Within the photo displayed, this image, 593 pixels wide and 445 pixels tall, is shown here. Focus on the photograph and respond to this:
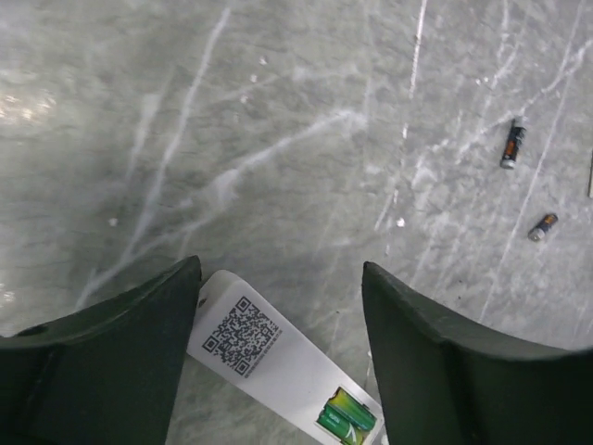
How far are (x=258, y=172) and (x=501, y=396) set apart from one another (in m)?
0.135

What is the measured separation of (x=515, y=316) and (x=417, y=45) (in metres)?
0.269

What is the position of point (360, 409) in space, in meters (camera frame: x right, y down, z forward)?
(0.037, 0.103, 0.201)

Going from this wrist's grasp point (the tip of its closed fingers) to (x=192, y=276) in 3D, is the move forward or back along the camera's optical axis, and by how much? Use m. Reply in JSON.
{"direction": "back", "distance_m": 0.019}

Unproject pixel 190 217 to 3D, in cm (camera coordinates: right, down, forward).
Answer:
(-4.5, -0.3, 15.4)

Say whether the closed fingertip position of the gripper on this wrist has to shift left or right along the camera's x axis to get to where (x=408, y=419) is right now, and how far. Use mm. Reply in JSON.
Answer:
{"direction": "right", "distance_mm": 33}

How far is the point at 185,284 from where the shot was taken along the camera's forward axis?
0.123 metres

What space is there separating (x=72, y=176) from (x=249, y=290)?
0.263ft

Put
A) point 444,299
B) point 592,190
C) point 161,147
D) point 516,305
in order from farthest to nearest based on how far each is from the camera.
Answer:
point 592,190, point 516,305, point 444,299, point 161,147

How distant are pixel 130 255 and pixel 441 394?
0.121 meters

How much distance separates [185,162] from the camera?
0.150 metres

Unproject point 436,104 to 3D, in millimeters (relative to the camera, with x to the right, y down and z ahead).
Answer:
(92, -78, 234)

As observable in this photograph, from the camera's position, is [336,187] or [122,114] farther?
[336,187]

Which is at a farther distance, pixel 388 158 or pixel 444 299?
pixel 444 299

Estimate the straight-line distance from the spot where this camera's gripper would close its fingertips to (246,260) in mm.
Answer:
29

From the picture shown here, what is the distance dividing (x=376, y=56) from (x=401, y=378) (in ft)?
0.565

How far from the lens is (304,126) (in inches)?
7.08

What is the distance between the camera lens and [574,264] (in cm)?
40.8

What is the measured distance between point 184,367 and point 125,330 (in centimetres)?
9.1

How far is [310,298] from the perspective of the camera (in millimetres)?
197

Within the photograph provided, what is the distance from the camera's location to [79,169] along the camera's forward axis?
0.423 ft

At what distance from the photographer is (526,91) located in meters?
0.295

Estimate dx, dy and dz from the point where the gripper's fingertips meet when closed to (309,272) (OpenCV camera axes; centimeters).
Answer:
(1.4, 0.8, 4.5)

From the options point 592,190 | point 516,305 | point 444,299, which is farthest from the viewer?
point 592,190

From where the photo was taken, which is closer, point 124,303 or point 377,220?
point 124,303

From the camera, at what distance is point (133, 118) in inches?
5.37

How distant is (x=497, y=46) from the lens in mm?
263
